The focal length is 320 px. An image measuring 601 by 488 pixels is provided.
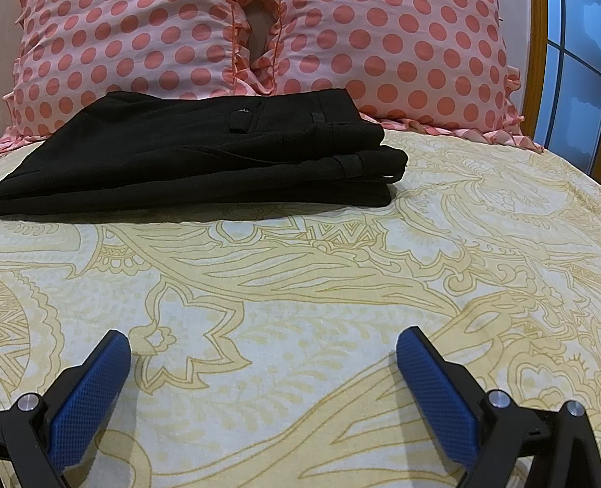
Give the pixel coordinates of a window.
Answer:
(577, 33)

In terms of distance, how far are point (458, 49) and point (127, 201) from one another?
1.507 feet

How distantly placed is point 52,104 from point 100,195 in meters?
0.366

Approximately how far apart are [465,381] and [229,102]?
0.348 meters

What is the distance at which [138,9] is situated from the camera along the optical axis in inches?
12.98

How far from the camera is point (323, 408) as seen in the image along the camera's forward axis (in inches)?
3.85

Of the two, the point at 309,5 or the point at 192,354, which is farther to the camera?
the point at 309,5

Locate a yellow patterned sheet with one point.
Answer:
(317, 278)

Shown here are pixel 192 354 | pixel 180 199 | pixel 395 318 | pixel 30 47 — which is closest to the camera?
pixel 192 354

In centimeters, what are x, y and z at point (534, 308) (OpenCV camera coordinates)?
(12.5, 3.3, 13.4)

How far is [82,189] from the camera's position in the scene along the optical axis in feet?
0.583

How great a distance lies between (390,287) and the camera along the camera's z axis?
0.148 metres

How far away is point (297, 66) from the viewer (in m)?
0.401

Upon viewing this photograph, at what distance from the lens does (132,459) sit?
2.89 inches

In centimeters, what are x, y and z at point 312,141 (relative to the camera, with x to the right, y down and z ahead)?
(0.8, -6.4, 19.3)

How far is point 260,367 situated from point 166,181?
0.128m

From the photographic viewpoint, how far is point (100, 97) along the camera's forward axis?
0.368 meters

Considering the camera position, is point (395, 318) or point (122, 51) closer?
point (395, 318)

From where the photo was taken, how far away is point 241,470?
77 mm
